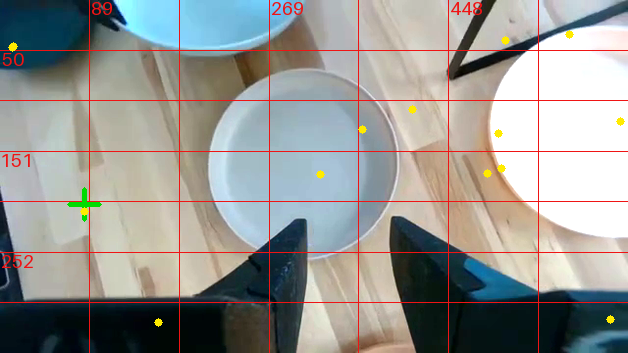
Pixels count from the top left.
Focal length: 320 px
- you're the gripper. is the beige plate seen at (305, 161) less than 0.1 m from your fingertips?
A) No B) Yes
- A
